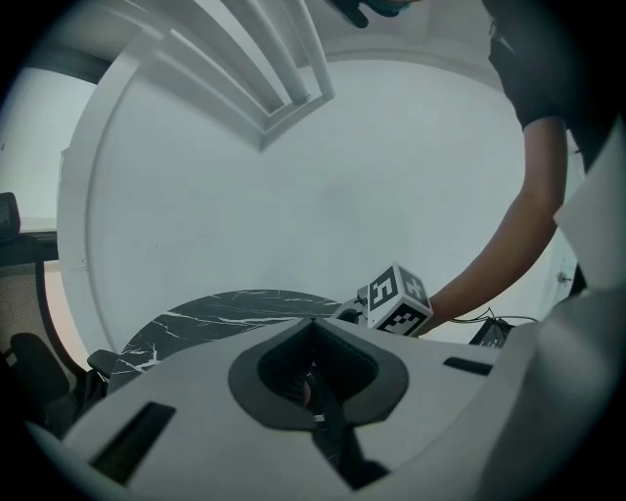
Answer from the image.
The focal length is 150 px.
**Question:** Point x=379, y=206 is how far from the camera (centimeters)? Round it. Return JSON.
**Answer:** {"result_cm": 73}

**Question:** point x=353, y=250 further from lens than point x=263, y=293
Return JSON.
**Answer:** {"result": true}

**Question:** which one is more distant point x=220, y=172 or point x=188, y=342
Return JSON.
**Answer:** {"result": "point x=220, y=172"}

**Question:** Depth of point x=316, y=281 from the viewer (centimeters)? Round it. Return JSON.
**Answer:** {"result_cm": 86}

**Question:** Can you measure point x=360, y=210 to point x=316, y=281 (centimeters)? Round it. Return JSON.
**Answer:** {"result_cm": 47}

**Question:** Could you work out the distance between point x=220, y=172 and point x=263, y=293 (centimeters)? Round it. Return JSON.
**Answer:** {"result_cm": 68}

